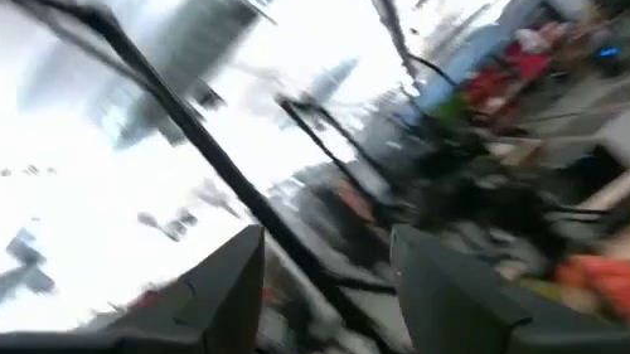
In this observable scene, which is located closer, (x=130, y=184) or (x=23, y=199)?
(x=23, y=199)

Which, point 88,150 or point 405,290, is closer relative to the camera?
point 405,290

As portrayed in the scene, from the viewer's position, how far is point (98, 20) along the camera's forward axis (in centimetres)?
78.0

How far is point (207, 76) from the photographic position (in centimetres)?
300.1

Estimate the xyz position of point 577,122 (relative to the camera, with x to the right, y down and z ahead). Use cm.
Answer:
(246.2, -51.0, 391.2)

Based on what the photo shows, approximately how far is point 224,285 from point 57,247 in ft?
11.827

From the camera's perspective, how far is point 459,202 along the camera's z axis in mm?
542

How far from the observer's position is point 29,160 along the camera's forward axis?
256.4 cm

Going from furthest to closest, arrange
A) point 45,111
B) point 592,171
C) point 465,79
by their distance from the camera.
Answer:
point 465,79
point 45,111
point 592,171

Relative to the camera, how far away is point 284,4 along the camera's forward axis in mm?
2924

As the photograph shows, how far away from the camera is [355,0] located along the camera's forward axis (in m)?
3.314

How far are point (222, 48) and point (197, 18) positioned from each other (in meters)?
0.318

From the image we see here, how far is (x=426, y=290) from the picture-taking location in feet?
0.296

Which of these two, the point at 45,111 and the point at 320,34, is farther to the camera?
the point at 320,34

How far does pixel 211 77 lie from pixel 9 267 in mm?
2090

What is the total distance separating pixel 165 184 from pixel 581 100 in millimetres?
3903

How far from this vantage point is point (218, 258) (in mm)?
80

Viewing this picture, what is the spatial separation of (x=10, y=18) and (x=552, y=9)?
437.2 centimetres

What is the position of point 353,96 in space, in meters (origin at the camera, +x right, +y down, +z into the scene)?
(0.345, -0.735, 3.729)

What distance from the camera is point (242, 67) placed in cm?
312.9

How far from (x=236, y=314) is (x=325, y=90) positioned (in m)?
3.663

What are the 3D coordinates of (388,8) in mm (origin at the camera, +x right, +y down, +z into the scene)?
(643, -1480, 3577)

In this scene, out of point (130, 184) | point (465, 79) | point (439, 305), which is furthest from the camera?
point (465, 79)
